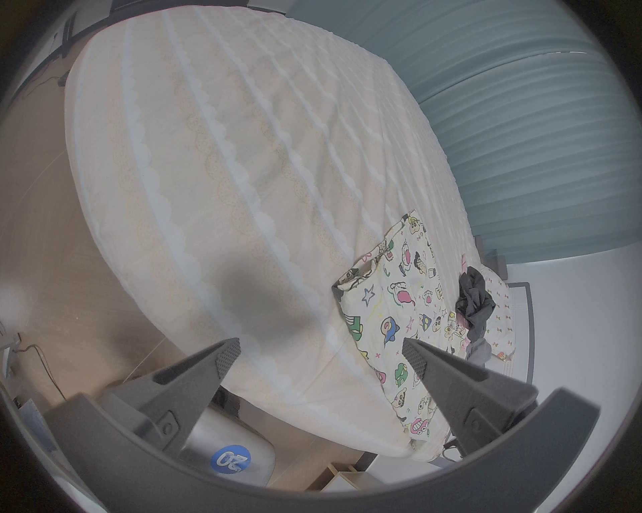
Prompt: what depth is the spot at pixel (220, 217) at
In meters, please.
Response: 0.138 meters

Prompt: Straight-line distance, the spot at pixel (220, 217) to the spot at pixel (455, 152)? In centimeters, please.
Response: 165.8 centimeters

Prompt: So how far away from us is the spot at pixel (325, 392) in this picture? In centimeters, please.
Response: 17.8 centimeters

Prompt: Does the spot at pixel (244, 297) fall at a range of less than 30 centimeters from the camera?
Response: Yes

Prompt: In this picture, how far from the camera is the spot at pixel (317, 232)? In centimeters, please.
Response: 19.9 centimeters

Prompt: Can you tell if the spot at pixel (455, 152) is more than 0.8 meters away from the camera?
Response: Yes

